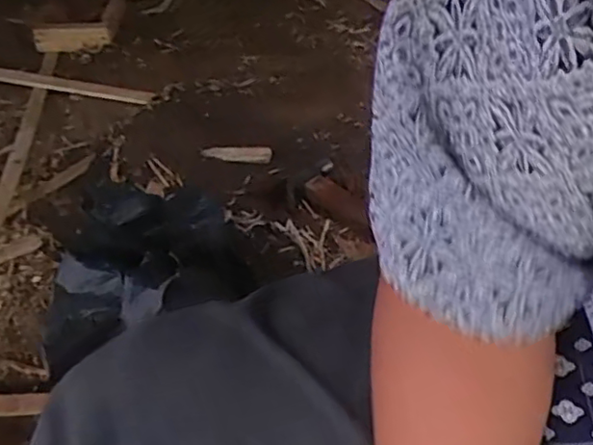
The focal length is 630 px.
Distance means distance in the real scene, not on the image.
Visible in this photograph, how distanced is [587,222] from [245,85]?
0.787 meters

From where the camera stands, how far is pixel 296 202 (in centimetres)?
80.1

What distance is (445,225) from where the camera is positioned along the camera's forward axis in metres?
0.286

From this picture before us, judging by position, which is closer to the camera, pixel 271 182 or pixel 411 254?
pixel 411 254

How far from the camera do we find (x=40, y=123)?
3.112 feet

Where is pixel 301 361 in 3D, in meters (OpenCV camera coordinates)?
(0.003, 0.077, 0.348)

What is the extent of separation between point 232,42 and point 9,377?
0.654 meters

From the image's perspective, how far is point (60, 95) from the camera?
1.011m

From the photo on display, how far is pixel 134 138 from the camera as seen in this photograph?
0.888 meters

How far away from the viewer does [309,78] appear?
3.373 ft

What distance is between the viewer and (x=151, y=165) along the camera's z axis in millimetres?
841

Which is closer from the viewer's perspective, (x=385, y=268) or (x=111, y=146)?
(x=385, y=268)

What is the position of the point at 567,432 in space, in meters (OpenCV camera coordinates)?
(0.141, 0.109, 0.328)

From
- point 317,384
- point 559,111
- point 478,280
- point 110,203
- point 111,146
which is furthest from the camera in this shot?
point 111,146

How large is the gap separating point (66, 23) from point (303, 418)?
3.331ft

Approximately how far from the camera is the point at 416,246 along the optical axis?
0.294 m

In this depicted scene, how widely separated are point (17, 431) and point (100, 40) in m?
0.715

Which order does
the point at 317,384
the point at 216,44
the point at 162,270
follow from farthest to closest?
the point at 216,44, the point at 162,270, the point at 317,384

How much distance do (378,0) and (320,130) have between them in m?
0.474

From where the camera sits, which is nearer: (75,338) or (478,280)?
(478,280)

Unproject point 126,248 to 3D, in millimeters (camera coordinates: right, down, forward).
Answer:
(-181, 28, 674)

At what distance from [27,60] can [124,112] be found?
278mm

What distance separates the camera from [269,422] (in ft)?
1.102
